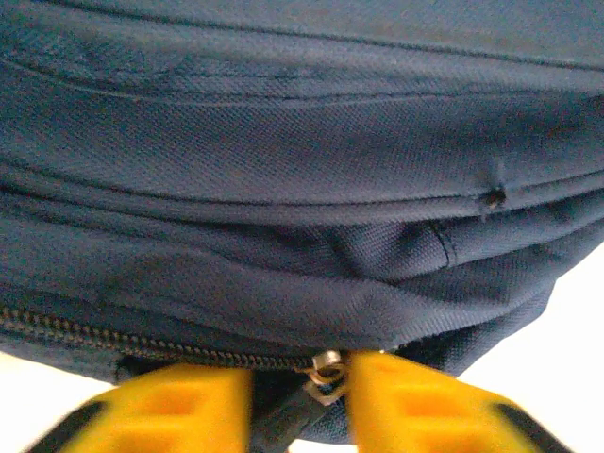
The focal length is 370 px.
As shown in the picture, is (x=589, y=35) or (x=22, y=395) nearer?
(x=589, y=35)

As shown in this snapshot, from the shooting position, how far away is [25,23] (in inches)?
2.46

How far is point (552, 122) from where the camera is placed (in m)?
0.095

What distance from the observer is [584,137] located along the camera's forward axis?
0.315 ft

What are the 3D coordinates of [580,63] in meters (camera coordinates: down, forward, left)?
(-0.039, 0.086, -0.067)

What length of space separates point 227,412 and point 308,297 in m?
0.027

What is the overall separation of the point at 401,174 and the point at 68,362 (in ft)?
0.280

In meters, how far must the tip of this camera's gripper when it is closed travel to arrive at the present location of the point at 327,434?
0.020

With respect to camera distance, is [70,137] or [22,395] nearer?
[70,137]

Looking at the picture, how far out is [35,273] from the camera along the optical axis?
70 millimetres

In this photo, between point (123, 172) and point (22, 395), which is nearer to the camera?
point (123, 172)

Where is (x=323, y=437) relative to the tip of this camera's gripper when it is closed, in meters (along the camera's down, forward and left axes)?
(0.020, 0.002, -0.006)

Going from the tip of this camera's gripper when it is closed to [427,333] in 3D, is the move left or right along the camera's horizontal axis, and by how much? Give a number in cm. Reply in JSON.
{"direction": "right", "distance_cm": 3.0}

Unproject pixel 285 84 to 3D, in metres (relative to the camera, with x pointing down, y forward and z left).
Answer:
(-0.029, 0.074, 0.002)

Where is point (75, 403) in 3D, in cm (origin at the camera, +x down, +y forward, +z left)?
(5.6, 11.8, 7.1)

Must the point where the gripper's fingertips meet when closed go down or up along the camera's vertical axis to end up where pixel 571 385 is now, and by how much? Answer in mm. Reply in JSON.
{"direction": "down", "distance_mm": 48}

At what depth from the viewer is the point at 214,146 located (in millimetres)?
73

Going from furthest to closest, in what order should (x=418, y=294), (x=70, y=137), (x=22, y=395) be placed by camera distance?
(x=22, y=395) → (x=418, y=294) → (x=70, y=137)

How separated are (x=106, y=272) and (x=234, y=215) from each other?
0.027m

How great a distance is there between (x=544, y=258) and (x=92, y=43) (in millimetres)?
121

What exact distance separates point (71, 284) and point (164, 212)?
2.3 cm

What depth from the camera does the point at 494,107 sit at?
0.295 feet

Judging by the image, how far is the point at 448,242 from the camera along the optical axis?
0.299 ft

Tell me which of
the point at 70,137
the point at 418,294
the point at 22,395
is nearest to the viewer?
the point at 70,137

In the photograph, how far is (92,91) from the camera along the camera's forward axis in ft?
0.224

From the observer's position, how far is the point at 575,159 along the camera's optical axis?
3.72 inches

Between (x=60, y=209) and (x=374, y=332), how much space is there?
0.228ft
